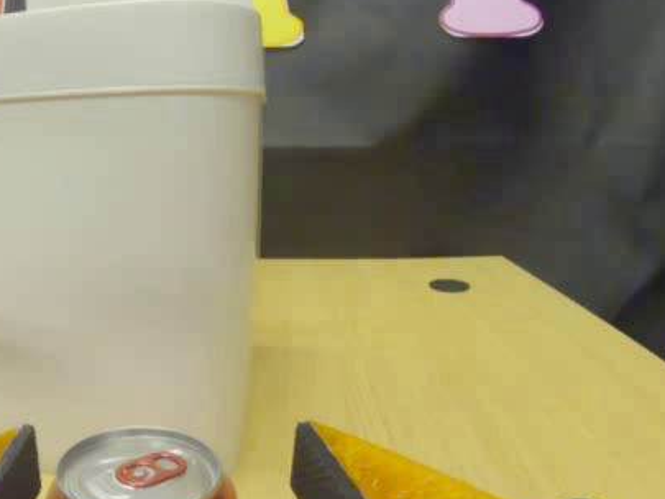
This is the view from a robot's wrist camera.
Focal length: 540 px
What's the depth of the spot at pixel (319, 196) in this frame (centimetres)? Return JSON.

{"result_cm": 75.8}

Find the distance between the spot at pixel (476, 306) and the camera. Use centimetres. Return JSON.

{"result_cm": 60.1}

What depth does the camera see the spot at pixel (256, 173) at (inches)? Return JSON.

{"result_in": 10.2}

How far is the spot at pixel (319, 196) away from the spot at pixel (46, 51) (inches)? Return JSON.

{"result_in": 22.9}

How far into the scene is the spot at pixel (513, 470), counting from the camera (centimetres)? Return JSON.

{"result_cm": 30.3}

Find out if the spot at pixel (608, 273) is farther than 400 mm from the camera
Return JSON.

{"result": true}

